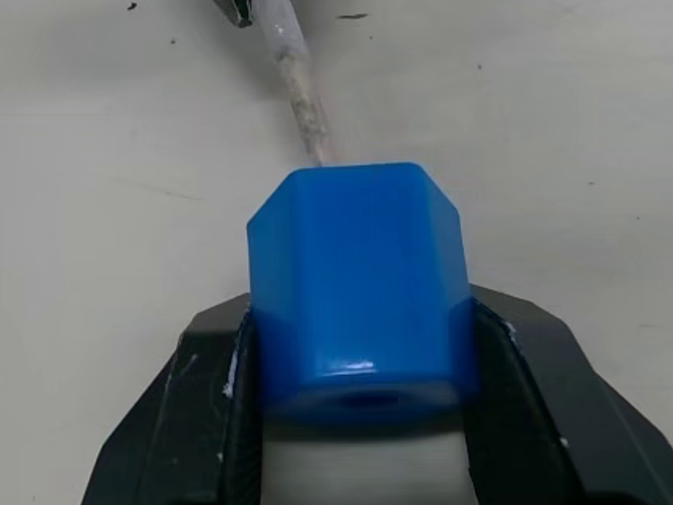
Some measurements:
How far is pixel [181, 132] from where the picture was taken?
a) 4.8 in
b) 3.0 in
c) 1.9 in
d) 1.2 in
a
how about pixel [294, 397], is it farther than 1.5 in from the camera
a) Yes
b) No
a
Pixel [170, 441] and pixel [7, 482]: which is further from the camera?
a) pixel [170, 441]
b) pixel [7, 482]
b
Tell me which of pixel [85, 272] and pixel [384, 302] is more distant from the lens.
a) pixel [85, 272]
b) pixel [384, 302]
a
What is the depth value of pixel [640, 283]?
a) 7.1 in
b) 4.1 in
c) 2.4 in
b
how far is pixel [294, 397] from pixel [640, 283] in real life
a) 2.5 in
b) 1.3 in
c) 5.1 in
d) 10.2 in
a
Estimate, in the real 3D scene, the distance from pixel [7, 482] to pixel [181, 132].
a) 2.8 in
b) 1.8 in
a
